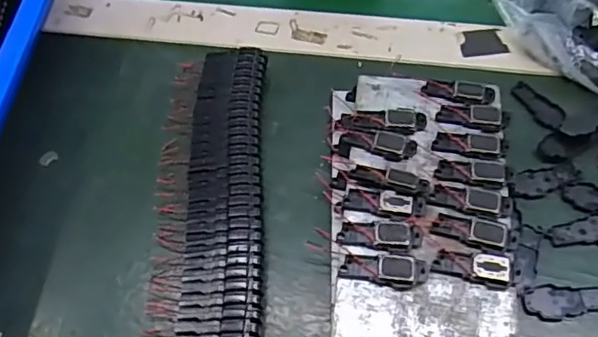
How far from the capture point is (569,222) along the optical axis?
28.7cm

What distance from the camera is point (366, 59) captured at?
0.361 metres

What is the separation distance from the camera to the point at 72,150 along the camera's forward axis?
0.329 metres

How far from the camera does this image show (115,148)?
32.9 cm

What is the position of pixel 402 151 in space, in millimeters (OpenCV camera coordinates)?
(54, -9, 294)

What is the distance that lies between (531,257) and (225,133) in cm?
17.0

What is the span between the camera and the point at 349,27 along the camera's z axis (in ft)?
1.231

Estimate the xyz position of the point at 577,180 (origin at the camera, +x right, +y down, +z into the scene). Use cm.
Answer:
(14.9, 0.6, 30.2)

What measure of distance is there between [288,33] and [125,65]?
4.25 inches

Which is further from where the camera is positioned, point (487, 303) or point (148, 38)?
point (148, 38)

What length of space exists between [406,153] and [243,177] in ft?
0.280

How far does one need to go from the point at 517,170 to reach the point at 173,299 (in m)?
0.192

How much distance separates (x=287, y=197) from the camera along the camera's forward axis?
0.305 meters

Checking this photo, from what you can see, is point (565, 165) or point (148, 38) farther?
point (148, 38)

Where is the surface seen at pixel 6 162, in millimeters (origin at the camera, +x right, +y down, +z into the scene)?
(-167, -4, 323)

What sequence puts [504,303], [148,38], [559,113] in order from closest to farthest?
[504,303] → [559,113] → [148,38]

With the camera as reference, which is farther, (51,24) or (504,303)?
(51,24)

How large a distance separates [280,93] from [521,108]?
0.468 feet

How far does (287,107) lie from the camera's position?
342mm

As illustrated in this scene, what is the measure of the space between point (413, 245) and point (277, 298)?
70mm

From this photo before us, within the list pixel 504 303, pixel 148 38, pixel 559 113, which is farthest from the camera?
pixel 148 38

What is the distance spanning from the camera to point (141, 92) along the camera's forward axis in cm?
35.4

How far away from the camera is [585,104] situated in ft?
1.090
